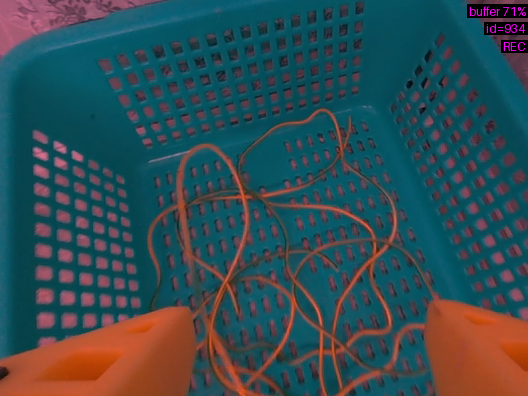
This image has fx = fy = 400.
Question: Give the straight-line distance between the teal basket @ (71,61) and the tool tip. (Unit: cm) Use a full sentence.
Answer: The gap from the gripper tips to the teal basket @ (71,61) is around 20.5 centimeters.

